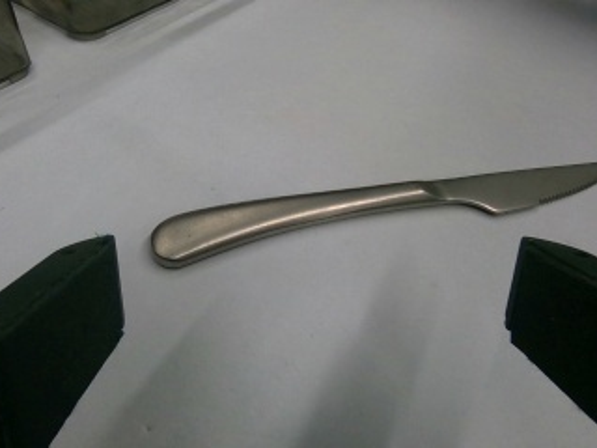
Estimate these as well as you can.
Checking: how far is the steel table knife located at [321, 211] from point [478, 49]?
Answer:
roughly 194 millimeters
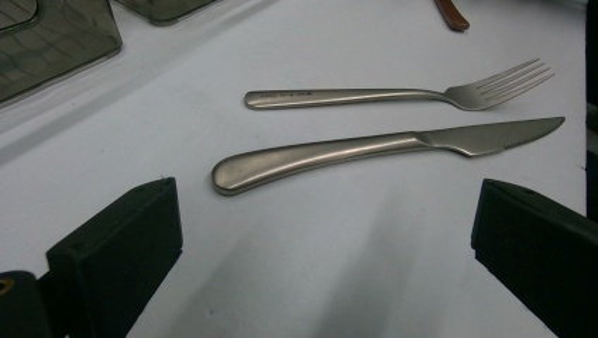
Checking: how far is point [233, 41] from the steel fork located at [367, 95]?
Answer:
roughly 97 millimeters
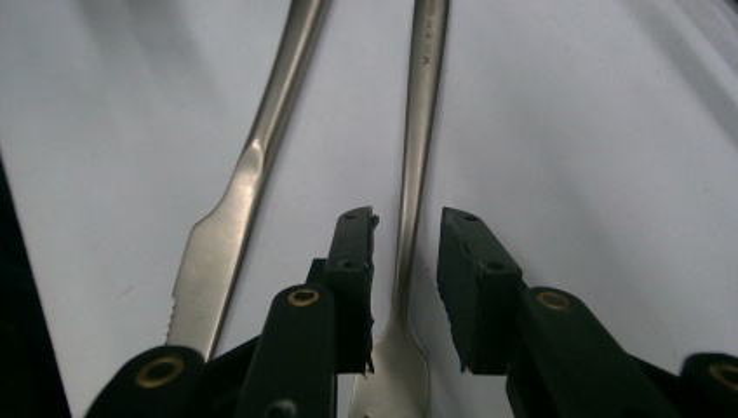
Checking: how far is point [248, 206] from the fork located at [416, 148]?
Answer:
roughly 63 millimeters
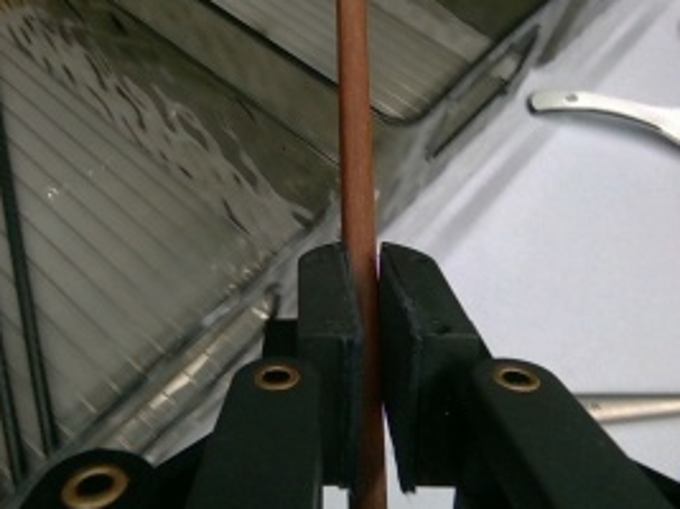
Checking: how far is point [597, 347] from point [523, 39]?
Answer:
roughly 135 millimeters
